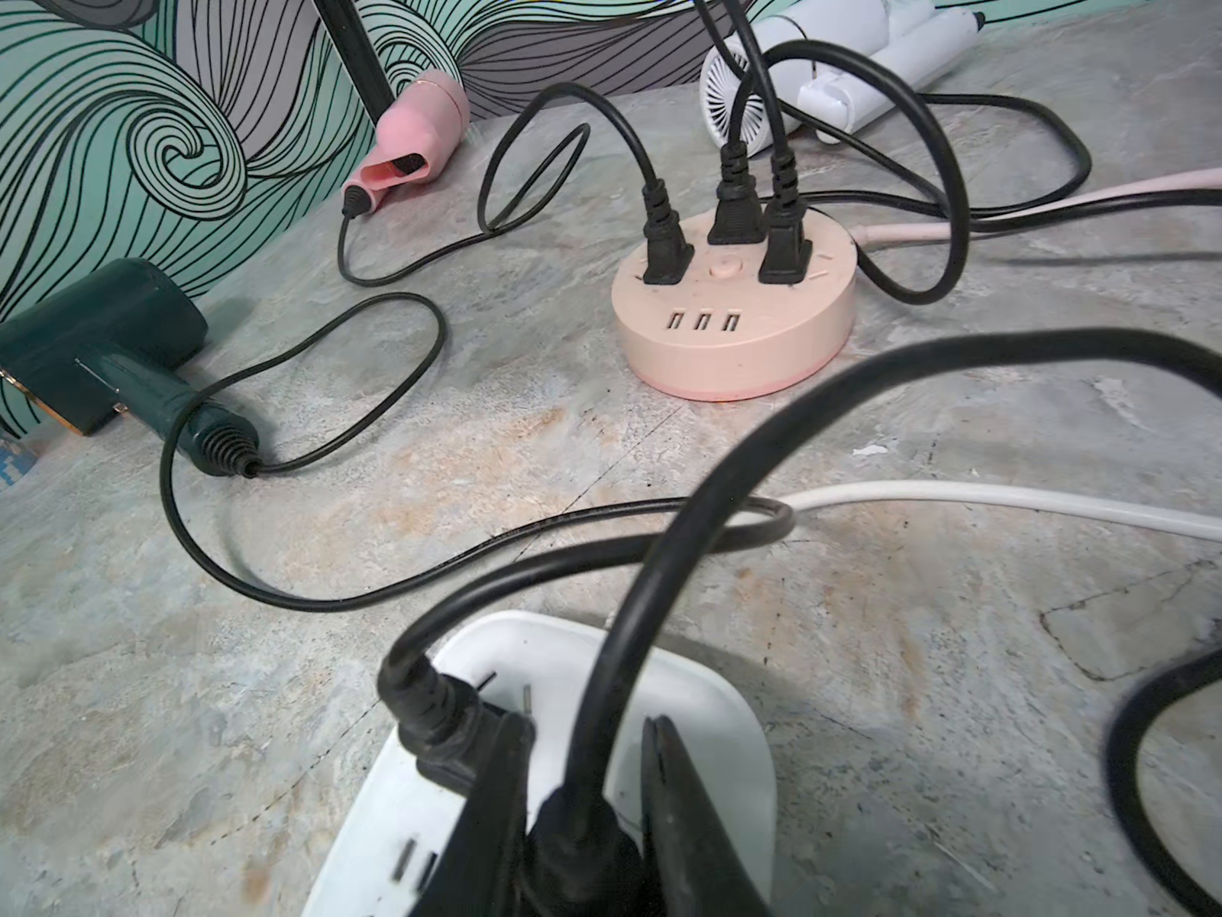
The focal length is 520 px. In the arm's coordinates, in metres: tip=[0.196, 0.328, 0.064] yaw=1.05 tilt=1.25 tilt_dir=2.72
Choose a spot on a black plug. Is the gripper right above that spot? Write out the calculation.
Black plug: pixel (569, 841)
Where the gripper would land: (644, 822)
Offset right in the image ~ 0.004 m
Offset up in the image ~ -0.017 m
Image right, in the arm's axes = (cos(yaw), sin(yaw)) = (cos(1.05), sin(1.05)) = (0.498, 0.867)
Image up, in the arm's axes = (-sin(yaw), cos(yaw)) = (-0.867, 0.498)
Move = offset right * image right + offset up * image up = 0.004 * (0.498, 0.867) + (-0.017) * (-0.867, 0.498) = (0.017, -0.005) m
New position = tip + move = (0.196, 0.328) + (0.017, -0.005) = (0.213, 0.323) m
Length of the move = sqrt(0.017**2 + (-0.005)**2) = 0.018 m
Lined up (within 0.02 m)? 0.018 < 0.02, so yes
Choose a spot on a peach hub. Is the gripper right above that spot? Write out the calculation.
Peach hub: pixel (732, 349)
Where the gripper would land: (644, 822)
Offset right in the image ~ 0.051 m
Offset up in the image ~ 0.140 m
Image right, in the arm's axes = (cos(yaw), sin(yaw)) = (cos(1.05), sin(1.05)) = (0.498, 0.867)
Image up, in the arm's axes = (-sin(yaw), cos(yaw)) = (-0.867, 0.498)
Move = offset right * image right + offset up * image up = 0.051 * (0.498, 0.867) + 0.140 * (-0.867, 0.498) = (-0.096, 0.114) m
New position = tip + move = (0.196, 0.328) + (-0.096, 0.114) = (0.100, 0.442) m
Length of the move = sqrt((-0.096)**2 + 0.114**2) = 0.149 m
Lined up (within 0.02 m)? 0.149 >= 0.02, so no
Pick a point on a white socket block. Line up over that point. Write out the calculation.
White socket block: pixel (724, 699)
Where the gripper would land: (644, 822)
Offset right in the image ~ 0.026 m
Offset up in the image ~ 0.016 m
Image right, in the arm's axes = (cos(yaw), sin(yaw)) = (cos(1.05), sin(1.05)) = (0.498, 0.867)
Image up, in the arm's axes = (-sin(yaw), cos(yaw)) = (-0.867, 0.498)
Move = offset right * image right + offset up * image up = 0.026 * (0.498, 0.867) + 0.016 * (-0.867, 0.498) = (-0.001, 0.031) m
New position = tip + move = (0.196, 0.328) + (-0.001, 0.031) = (0.195, 0.359) m
Length of the move = sqrt((-0.001)**2 + 0.031**2) = 0.031 m
Already lined up (within 0.02 m)? 0.031 >= 0.02, so no
